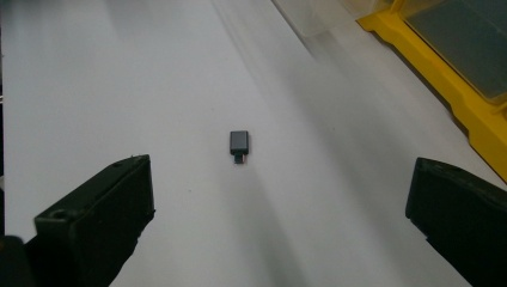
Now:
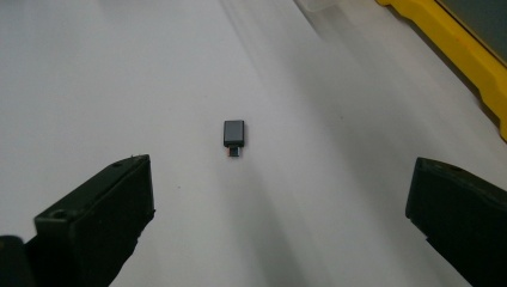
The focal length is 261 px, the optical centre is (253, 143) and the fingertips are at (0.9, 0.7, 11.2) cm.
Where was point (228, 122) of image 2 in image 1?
[234, 133]
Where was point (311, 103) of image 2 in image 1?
[307, 116]
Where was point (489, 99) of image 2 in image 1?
[459, 113]
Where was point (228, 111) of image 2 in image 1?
[233, 122]
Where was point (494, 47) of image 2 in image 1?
[460, 68]
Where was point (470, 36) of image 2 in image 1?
[441, 59]
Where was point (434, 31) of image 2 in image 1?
[411, 54]
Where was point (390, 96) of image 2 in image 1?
[376, 110]
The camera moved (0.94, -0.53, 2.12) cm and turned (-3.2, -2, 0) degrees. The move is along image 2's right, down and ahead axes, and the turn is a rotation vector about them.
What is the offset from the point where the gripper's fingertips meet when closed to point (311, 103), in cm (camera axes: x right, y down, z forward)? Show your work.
Same point in image 1: (307, 116)
Lens distortion: small
Without the rotation = (307, 116) rotated by (3.2, 2, 0) degrees = (317, 101)
Parallax in x = 317 − 311 = 6 px, too small to triangulate
Depth ≈ 19.7 cm
Right of the camera = (x − centre x) × depth ÷ focal length = (311 − 253) × 19.7 ÷ 261 = 4.4 cm
Down from the camera = (y − centre y) × depth ÷ focal length = (103 − 143) × 19.7 ÷ 261 = -3.0 cm
Offset = (right, down, depth) − fingertips = (4.4, -3.0, 19.7) − (0.9, 0.7, 11.2) = (3.5, -3.7, 8.5) cm
Between the fingers? no
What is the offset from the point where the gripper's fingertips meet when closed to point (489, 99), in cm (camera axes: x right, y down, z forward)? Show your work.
Same point in image 1: (459, 113)
Lens distortion: small
Without the rotation = (459, 113) rotated by (3.2, 2, 0) degrees = (476, 97)
Parallax in x = 476 − 489 = -13 px
Pixels from centre = 476 − 253 = 223 px
Depth = (focal length × move right − pixels from centre × move ahead) ÷ parallax = (261 × 0.94 − 223 × 2.12) ÷ (-13) = (245.34 − 472.76) ÷ (-13) = -227.42 ÷ (-13) = 17.5 cm
Right of the camera ≈ 16.0 cm
Down from the camera ≈ -2.9 cm
Offset = (right, down, depth) − fingertips = (16.0, -2.9, 17.5) − (0.9, 0.7, 11.2) = (15.1, -3.6, 6.3) cm
Between the fingers? no
